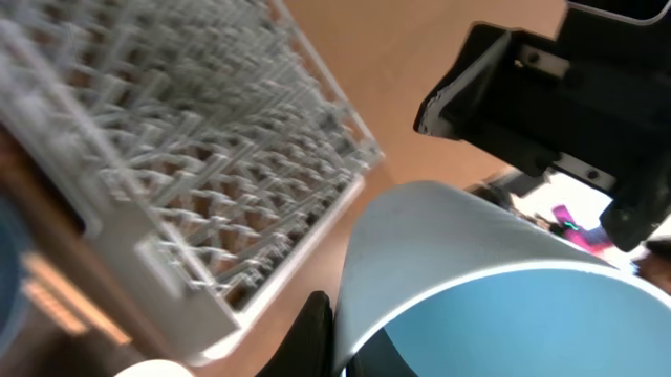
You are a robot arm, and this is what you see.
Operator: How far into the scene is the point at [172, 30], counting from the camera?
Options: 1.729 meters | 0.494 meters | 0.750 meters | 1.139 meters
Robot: 0.494 meters
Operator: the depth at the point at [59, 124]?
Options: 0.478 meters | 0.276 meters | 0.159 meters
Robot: 0.276 meters
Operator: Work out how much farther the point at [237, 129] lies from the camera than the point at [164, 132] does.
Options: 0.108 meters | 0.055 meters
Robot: 0.108 meters
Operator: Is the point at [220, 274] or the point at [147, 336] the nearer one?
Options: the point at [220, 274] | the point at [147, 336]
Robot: the point at [147, 336]
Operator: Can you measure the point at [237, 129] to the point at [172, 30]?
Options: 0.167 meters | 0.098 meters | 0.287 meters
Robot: 0.167 meters
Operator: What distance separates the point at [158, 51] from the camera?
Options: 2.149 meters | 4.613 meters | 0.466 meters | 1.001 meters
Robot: 0.466 meters
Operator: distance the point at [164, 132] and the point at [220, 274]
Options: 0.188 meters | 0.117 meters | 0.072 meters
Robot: 0.188 meters
